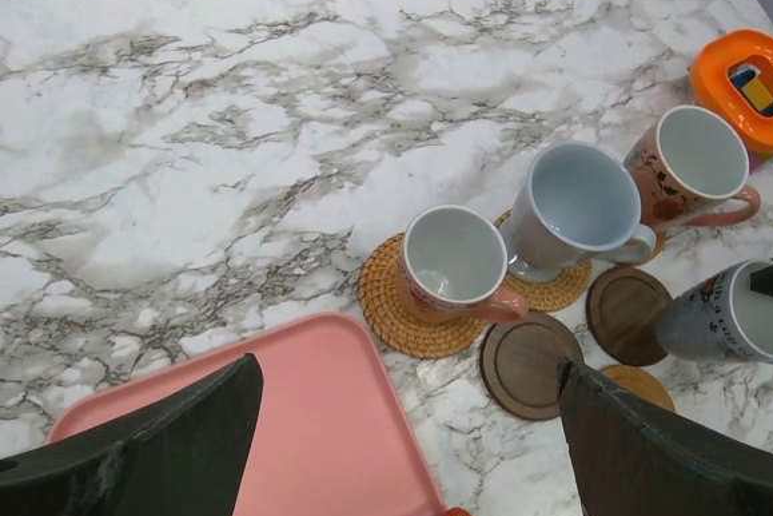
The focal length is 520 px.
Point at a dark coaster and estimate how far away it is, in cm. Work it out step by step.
Pixel: (524, 354)
Opposite edges: (506, 409), (549, 315)
Apparent size = √((549 - 506)² + (409 - 315)²) = 103 px
True size ≈ 8.7 cm
Distance from the camera = focal length × true size / apparent size = 520 × 8.7 / 103 = 43.9 cm
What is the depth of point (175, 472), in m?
0.100
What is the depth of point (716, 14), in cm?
61.6
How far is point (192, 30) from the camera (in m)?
0.448
